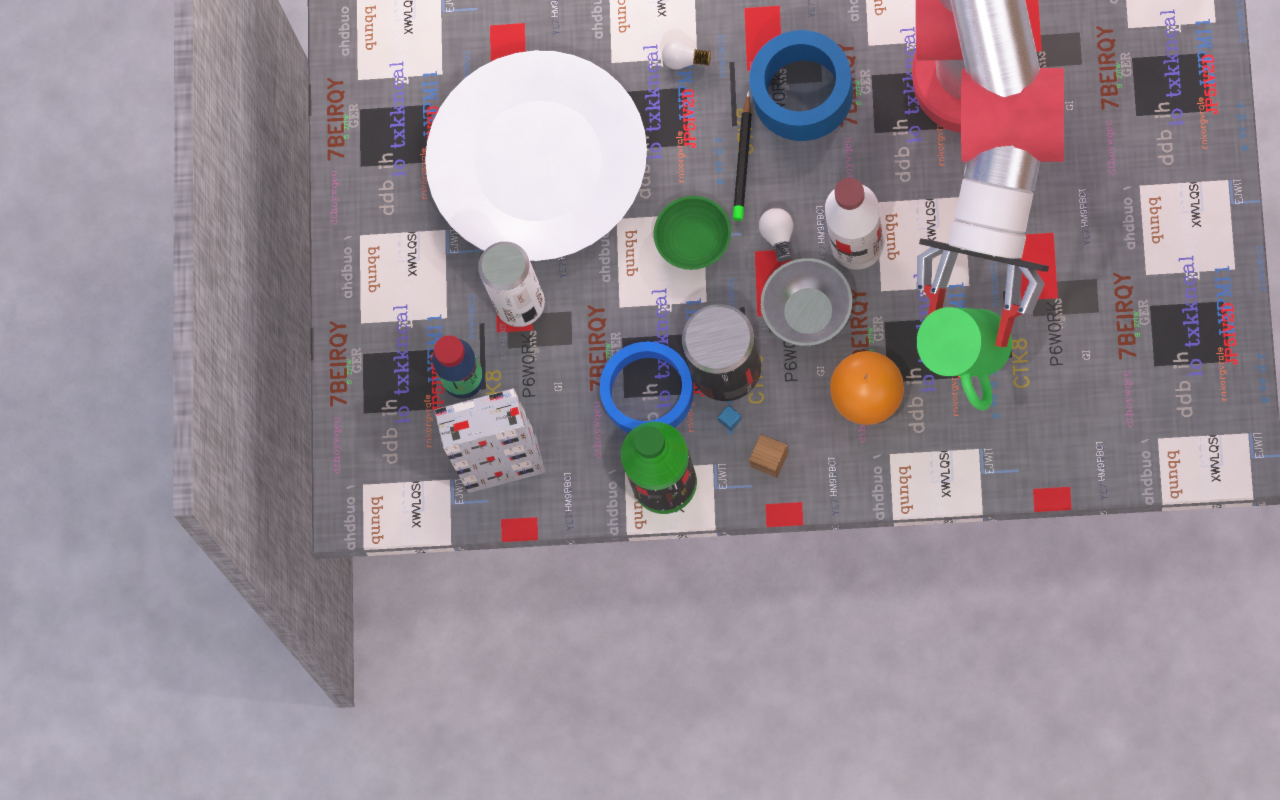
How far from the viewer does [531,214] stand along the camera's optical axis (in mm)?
4167

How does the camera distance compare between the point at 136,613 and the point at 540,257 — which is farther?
the point at 136,613

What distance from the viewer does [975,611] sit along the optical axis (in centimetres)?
474.1

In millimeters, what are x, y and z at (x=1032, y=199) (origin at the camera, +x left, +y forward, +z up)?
(-413, 4119, 211)

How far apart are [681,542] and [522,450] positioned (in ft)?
2.736

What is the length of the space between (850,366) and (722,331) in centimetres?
13.8

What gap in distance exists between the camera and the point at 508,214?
4170 millimetres

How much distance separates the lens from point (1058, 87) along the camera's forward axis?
3.885 meters

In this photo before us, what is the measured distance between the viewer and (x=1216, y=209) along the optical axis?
13.437ft

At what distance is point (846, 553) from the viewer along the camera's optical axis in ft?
15.674

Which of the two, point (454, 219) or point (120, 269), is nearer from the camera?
point (454, 219)

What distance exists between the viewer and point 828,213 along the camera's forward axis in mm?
4006

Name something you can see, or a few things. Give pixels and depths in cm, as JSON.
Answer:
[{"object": "bowl", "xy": [692, 232], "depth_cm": 414.3}]

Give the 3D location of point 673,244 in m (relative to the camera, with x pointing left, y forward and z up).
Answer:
(-0.035, 4.141, 0.164)

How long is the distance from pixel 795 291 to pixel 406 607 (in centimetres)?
91.2

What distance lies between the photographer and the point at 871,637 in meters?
4.745

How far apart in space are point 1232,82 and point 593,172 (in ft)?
2.237
